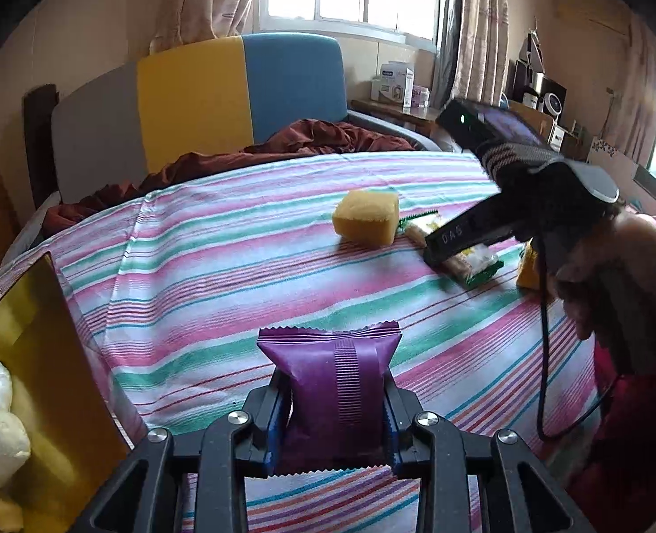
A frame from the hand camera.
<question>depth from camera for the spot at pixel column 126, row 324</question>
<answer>177 mm</answer>
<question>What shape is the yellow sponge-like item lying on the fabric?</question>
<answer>A rounded rectangular block</answer>
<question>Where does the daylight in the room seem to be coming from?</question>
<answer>It comes from the bright, washed-out window at the back of the room.</answer>
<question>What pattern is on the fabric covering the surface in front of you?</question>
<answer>Multicoloured stripes</answer>
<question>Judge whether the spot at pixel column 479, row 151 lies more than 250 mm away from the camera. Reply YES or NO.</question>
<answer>NO</answer>
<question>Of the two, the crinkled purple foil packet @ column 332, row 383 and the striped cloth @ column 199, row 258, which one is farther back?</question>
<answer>the striped cloth</answer>
